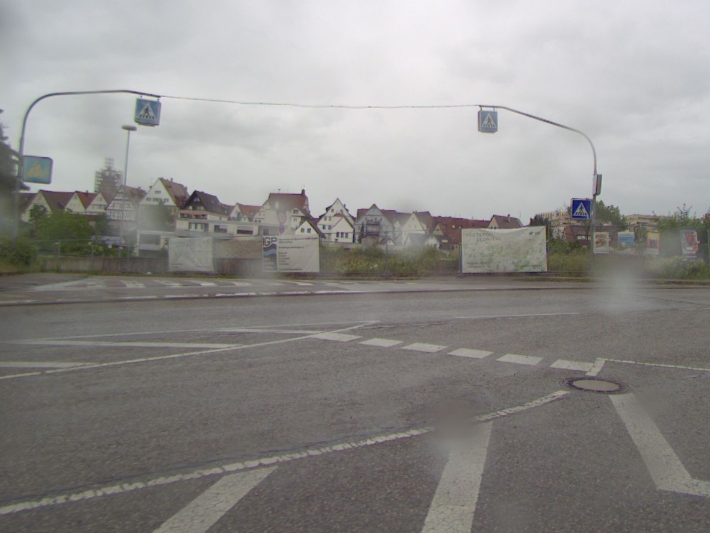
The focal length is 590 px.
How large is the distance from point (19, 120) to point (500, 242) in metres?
17.5

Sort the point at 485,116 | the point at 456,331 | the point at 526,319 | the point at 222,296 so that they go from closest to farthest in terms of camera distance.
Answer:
the point at 456,331 < the point at 526,319 < the point at 222,296 < the point at 485,116

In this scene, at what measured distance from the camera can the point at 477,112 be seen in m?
22.3

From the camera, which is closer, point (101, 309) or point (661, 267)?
point (101, 309)

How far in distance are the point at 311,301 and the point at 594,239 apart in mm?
15479

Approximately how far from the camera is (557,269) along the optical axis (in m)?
23.5

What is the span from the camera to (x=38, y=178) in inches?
771

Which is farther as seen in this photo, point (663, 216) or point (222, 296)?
point (663, 216)

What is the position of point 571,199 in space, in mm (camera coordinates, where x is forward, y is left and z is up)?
(23728, -8880, 2642)

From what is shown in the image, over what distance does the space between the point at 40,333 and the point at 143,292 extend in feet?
16.1

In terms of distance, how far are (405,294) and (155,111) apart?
38.4 feet

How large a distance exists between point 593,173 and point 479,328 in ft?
53.0

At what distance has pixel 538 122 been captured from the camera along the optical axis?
23610 millimetres

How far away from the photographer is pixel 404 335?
29.0 ft

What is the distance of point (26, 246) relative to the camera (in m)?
20.2

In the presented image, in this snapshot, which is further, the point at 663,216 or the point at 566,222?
the point at 663,216

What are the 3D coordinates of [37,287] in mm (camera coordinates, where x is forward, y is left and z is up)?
(13946, 7175, -440)

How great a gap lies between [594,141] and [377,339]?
18311 mm

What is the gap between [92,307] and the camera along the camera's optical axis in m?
11.1

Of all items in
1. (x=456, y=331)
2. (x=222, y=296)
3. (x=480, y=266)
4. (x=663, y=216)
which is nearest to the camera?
(x=456, y=331)

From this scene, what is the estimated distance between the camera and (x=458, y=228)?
2442 centimetres

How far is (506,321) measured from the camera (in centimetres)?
999

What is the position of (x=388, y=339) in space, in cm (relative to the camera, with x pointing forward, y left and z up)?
(822, -48, -96)
